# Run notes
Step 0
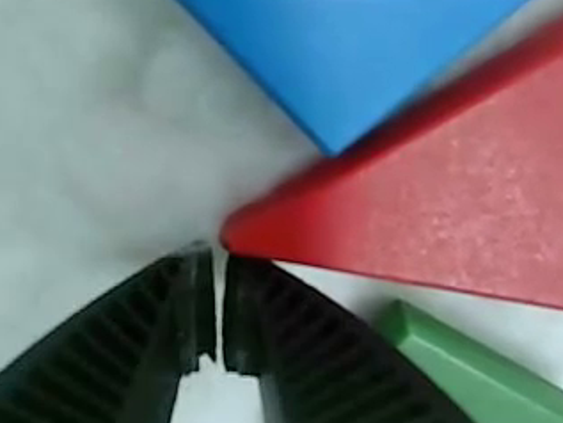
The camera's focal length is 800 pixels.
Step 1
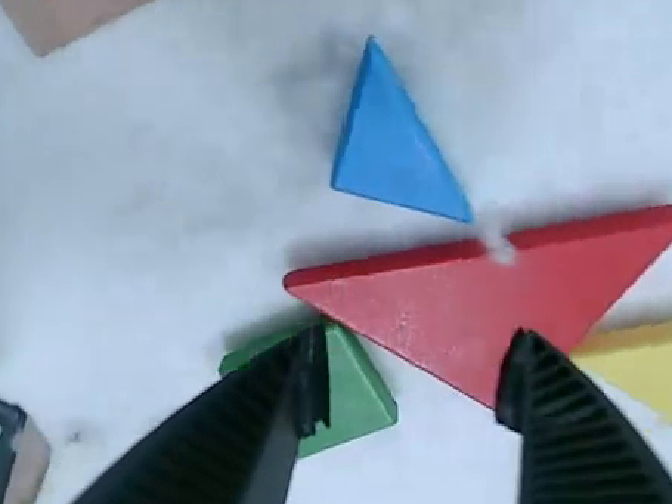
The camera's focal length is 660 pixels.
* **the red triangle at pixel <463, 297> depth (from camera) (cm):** 16.0
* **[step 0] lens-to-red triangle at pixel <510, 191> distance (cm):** 11.2
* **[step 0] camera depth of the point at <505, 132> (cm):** 10.8
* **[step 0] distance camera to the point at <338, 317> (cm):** 11.2
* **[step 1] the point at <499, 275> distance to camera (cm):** 15.7
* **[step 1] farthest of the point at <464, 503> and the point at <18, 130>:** point at <464, 503>
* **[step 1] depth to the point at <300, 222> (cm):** 16.3
